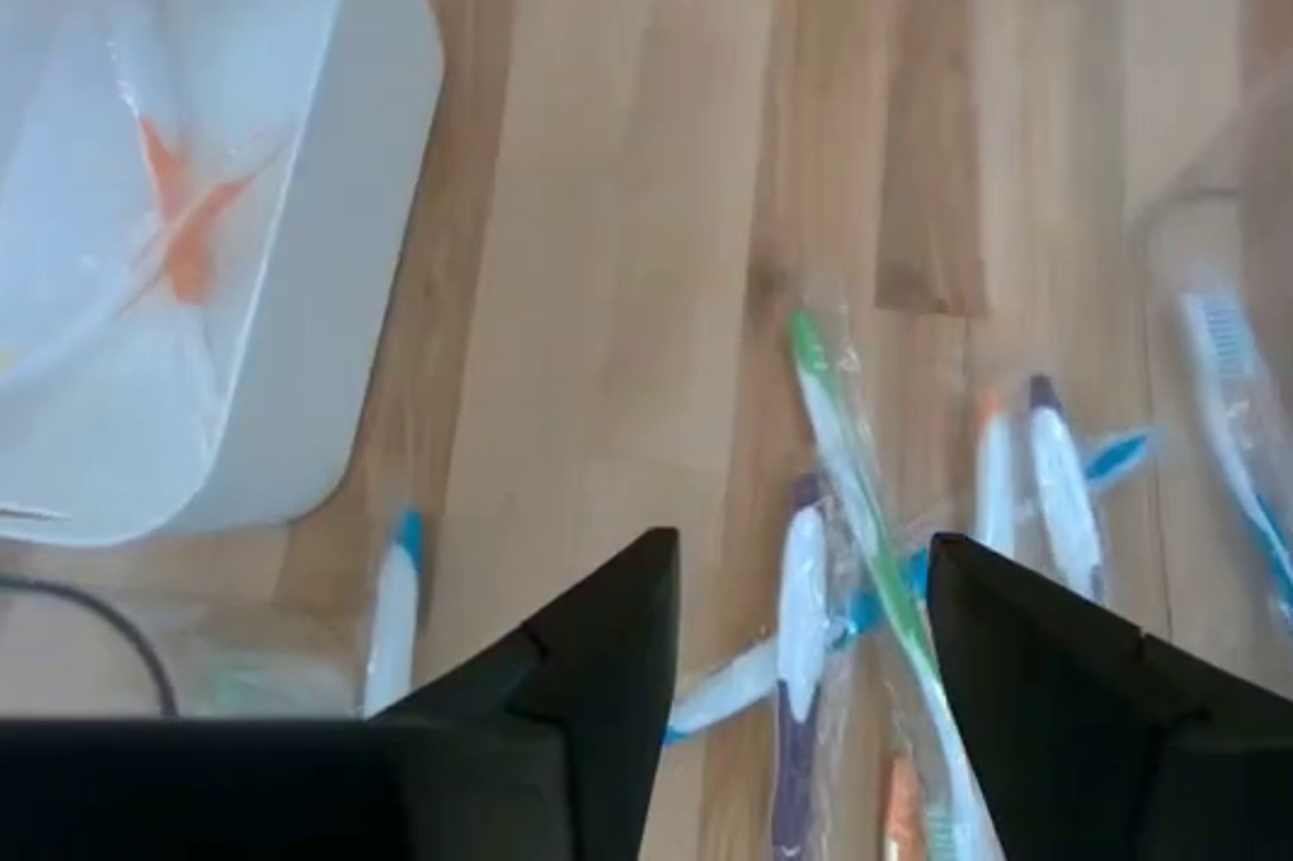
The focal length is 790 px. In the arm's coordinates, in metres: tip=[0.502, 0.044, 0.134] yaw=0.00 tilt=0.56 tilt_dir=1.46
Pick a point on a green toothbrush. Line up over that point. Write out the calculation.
Green toothbrush: pixel (852, 483)
Spot straight below the gripper: (735, 576)
Error right in the image ≈ 0.037 m
Error up in the image ≈ 0.030 m
Image right, in the arm's axes = (cos(yaw), sin(yaw)) = (cos(0.00), sin(0.00)) = (1.000, 0.000)
Image up, in the arm's axes = (-sin(yaw), cos(yaw)) = (0.000, 1.000)
Move = error right × image right + error up × image up = 0.037 × (1.000, 0.000) + 0.030 × (0.000, 1.000) = (0.037, 0.030) m
Goal = tip + move = (0.502, 0.044) + (0.037, 0.030) = (0.539, 0.074) m
Length of the move = √(0.037² + 0.030²) = 0.048 m
Already lined up (within 0.02 m)? 0.048 ≥ 0.02, so no
